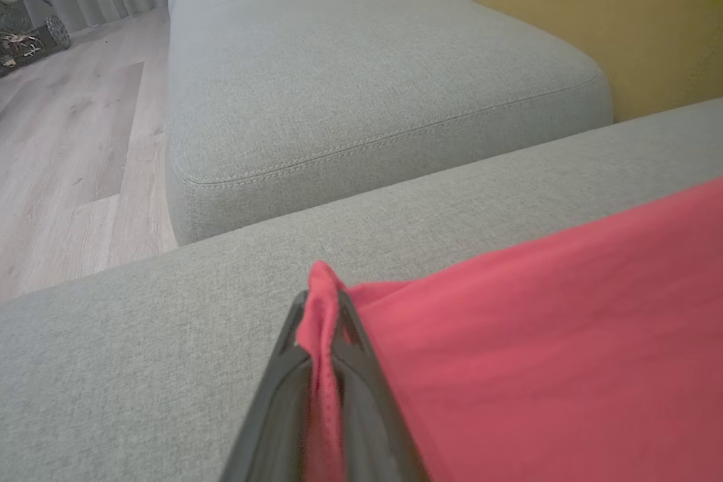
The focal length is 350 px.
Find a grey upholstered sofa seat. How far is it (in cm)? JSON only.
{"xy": [341, 96], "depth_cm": 37.7}
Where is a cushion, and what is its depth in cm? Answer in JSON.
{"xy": [63, 405], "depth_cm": 16.4}
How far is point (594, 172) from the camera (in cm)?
22.0
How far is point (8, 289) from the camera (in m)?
0.778
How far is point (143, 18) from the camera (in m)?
2.470
